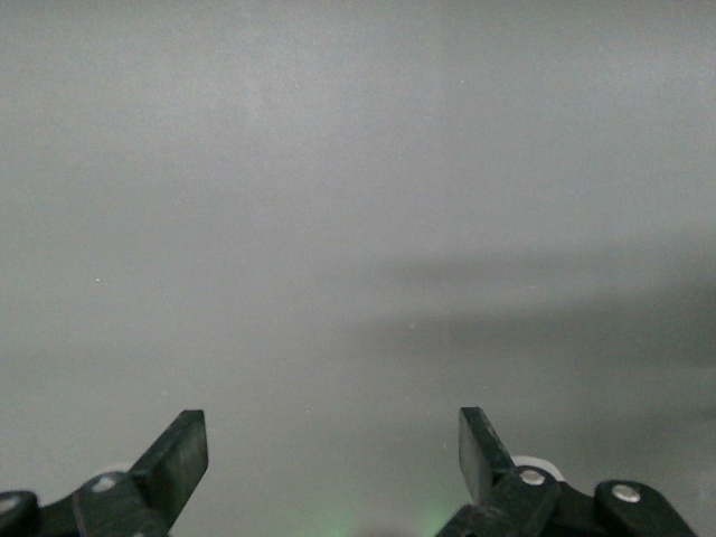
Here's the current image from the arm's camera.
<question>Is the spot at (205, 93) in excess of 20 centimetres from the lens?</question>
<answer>Yes.</answer>
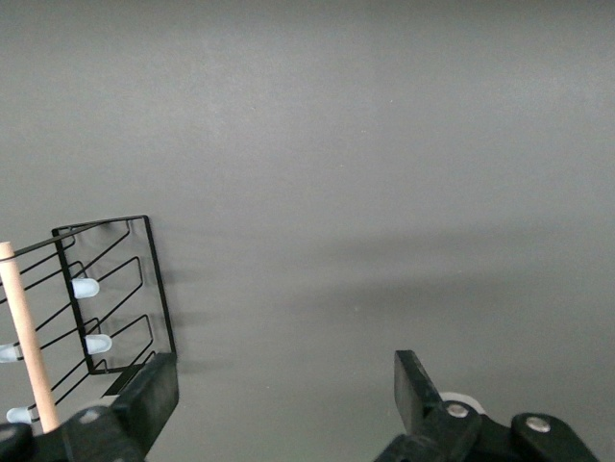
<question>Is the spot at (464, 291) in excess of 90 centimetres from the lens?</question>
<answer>No.</answer>
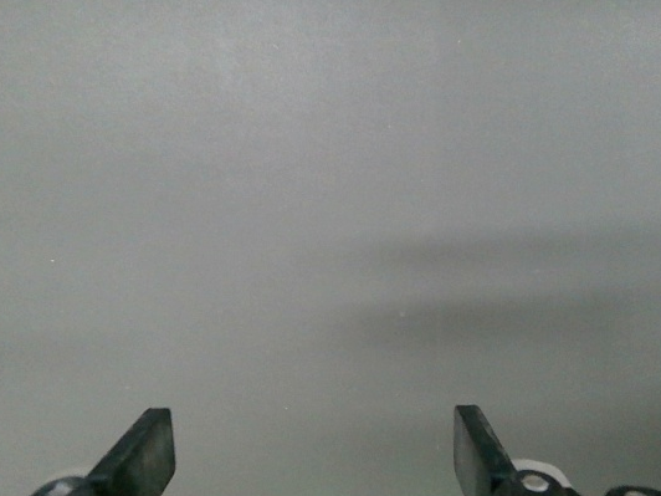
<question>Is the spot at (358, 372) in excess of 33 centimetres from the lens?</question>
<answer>Yes.</answer>
